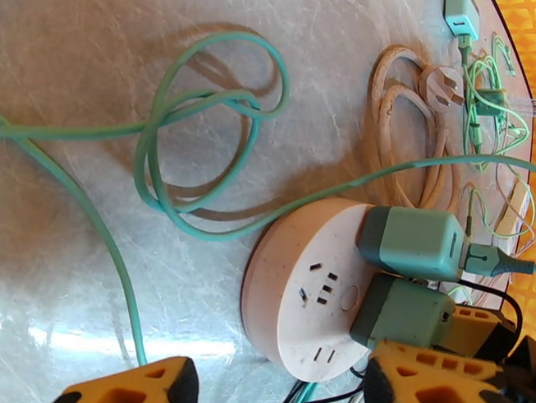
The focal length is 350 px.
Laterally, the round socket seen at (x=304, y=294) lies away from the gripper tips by 0.4 inches to the right.
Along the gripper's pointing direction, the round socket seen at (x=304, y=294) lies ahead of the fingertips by 2.0 inches.
